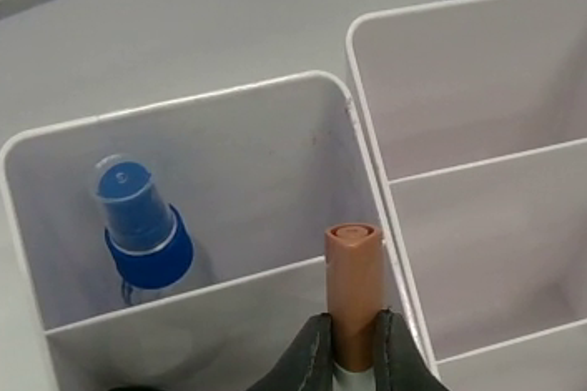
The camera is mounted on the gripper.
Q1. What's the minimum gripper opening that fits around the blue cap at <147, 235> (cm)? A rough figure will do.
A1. Approx. 2 cm.

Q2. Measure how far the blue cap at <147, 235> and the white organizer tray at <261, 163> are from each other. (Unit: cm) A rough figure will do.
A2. Approx. 4 cm.

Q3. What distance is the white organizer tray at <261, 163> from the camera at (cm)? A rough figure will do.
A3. Approx. 20 cm.

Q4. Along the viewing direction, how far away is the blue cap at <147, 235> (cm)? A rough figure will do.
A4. Approx. 18 cm.

